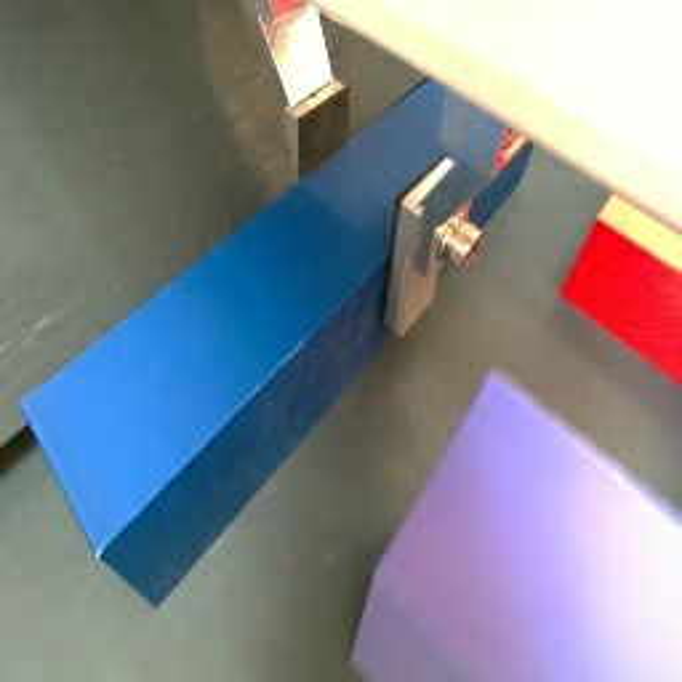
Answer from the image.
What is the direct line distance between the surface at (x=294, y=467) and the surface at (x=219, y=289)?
Roughly 4.9 cm.

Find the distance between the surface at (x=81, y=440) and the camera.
Its depth is about 10.8 cm.

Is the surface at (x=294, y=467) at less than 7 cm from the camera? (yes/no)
no

